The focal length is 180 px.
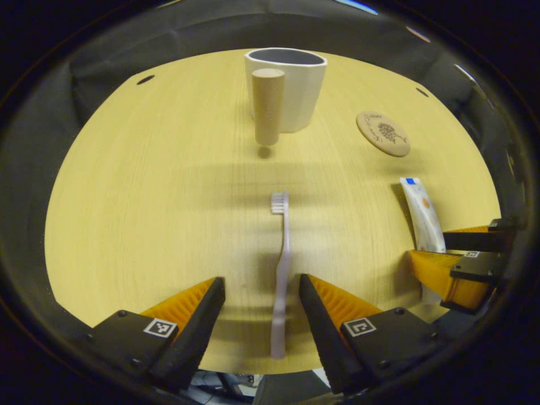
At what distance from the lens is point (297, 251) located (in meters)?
0.16

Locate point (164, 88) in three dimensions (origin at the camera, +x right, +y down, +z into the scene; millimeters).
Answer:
(-226, -292, 269)

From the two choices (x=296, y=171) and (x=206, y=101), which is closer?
(x=296, y=171)

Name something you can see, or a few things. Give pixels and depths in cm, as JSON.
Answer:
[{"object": "white cup", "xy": [289, 88], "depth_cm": 13.8}, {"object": "light wooden desktop", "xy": [151, 197], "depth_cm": 17.4}, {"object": "pale pink toothbrush", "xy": [282, 270], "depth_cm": 14.7}]

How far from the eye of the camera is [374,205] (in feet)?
0.58

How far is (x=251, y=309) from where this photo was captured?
0.444 feet

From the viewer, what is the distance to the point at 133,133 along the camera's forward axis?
0.716ft

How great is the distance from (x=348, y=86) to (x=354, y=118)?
5.19 inches

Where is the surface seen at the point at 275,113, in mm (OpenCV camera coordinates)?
(5, -81, 129)

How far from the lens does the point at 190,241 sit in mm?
158

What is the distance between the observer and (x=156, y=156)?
0.20 meters

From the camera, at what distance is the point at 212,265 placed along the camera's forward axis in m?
0.15

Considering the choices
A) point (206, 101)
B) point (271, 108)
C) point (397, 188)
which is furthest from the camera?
point (206, 101)

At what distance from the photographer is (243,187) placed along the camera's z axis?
0.18 m

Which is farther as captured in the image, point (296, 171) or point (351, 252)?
point (296, 171)

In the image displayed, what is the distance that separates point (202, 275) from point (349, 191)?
177mm

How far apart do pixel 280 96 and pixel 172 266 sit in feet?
0.64

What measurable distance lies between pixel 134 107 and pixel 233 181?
0.33 m
